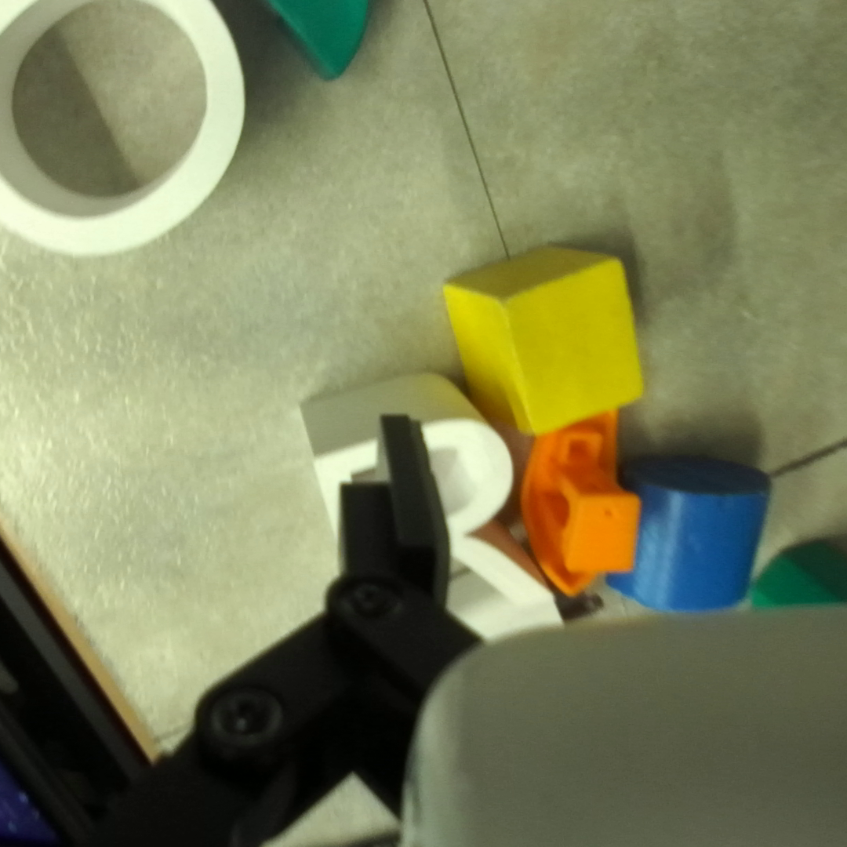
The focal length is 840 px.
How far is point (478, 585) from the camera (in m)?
0.268
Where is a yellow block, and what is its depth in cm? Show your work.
Position in the image: (539, 307)
Edge pixels: (463, 361), (632, 316)
Size in pixels = √((632 - 463)² + (361 - 316)²) = 175 px
Physical size ≈ 4.7 cm
Depth = focal length × physical size / size in pixels = 840 × 4.7 / 175 = 22.6 cm
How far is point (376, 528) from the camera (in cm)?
12.9
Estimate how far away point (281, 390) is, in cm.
25.0
